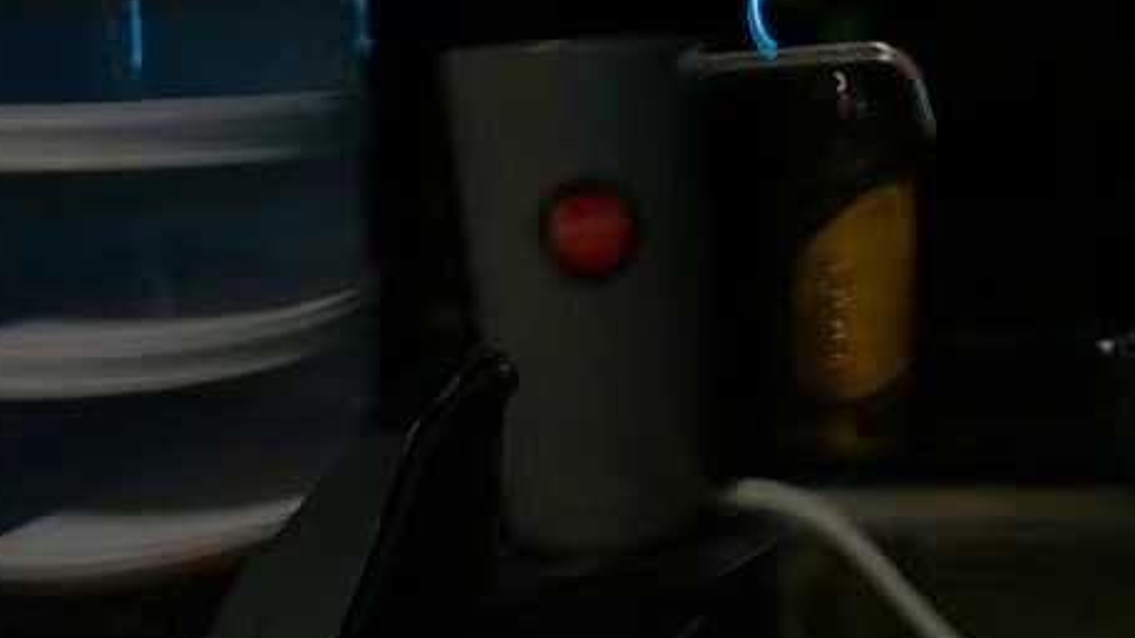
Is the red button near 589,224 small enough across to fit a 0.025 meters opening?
No.
